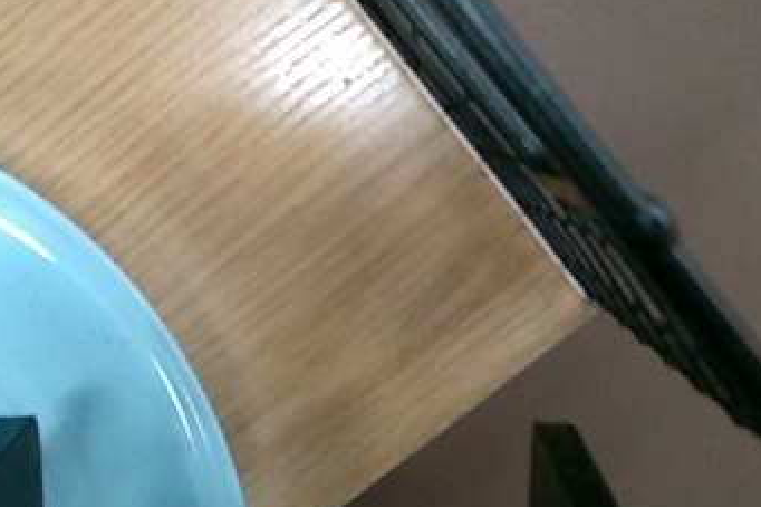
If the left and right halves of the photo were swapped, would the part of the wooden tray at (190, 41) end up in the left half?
no
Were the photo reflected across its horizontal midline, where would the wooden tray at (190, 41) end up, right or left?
left
